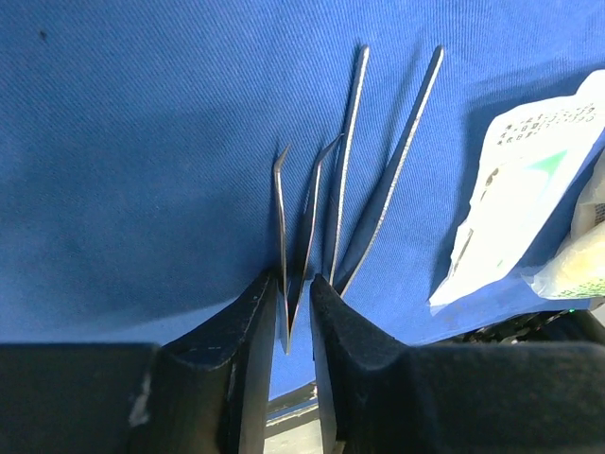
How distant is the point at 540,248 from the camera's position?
0.662ft

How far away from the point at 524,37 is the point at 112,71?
10.3cm

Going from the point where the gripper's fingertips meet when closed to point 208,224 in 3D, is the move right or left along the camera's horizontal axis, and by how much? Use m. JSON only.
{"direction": "left", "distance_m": 0.024}

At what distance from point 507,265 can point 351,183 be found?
0.132 metres

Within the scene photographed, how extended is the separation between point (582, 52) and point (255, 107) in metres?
0.101

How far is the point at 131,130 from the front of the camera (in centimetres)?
8.0

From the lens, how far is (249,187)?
0.103 m

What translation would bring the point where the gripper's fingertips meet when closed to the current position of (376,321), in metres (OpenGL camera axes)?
(0.046, -0.031, -0.051)

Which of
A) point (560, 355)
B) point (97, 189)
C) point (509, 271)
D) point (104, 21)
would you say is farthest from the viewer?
point (509, 271)

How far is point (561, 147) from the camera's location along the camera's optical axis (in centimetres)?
13.2

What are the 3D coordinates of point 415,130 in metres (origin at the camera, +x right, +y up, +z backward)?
(0.036, 0.030, -0.110)

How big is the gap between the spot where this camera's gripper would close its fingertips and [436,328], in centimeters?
14.5

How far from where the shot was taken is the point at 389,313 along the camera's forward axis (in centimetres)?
20.0

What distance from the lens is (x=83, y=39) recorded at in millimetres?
65

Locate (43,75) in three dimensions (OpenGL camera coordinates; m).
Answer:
(-0.046, 0.028, -0.067)

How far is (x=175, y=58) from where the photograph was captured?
0.073 m

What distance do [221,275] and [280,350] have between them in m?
0.072

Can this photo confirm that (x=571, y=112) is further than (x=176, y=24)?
Yes

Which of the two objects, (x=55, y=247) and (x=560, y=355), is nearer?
(x=560, y=355)

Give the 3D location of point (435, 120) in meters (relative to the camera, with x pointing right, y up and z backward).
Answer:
(0.042, 0.032, -0.110)

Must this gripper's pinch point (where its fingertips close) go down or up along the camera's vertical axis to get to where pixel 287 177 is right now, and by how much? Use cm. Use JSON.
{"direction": "up", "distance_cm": 3.4}

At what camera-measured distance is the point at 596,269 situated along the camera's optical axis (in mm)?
177

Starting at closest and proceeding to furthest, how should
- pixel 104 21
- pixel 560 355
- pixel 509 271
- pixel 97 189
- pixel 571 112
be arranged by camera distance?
pixel 560 355
pixel 104 21
pixel 97 189
pixel 571 112
pixel 509 271

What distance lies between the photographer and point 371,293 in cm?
17.5

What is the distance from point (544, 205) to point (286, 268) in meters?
0.118

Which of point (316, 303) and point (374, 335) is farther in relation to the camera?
point (316, 303)
